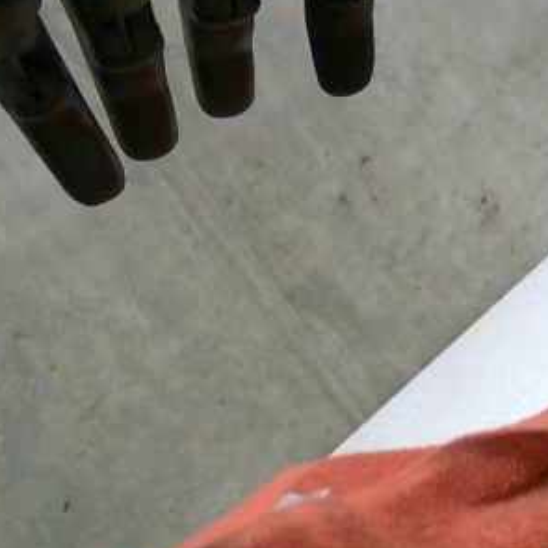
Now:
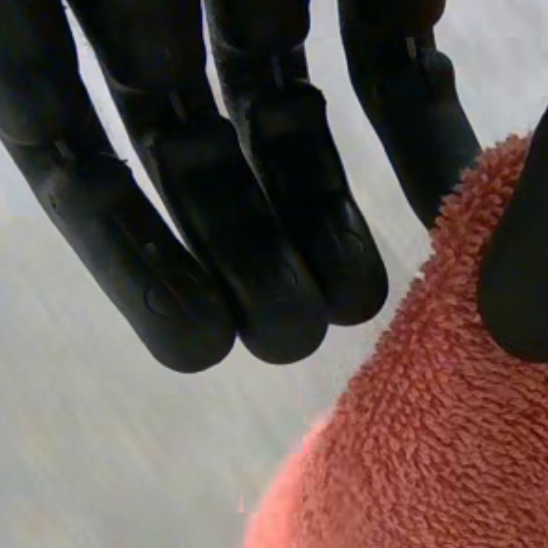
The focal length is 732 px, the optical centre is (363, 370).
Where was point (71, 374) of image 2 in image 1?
out of view
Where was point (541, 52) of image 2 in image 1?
out of view
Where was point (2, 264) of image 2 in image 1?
out of view
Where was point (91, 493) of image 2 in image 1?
out of view
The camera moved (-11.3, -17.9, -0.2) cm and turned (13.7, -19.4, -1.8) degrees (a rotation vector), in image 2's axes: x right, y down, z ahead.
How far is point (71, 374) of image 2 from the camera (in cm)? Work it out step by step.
Same point in image 1: out of view, so can't triangulate
Estimated depth ≈ 57.7 cm
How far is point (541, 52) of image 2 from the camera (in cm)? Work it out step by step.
Same point in image 1: out of view, so can't triangulate
Estimated depth ≈ 67.8 cm
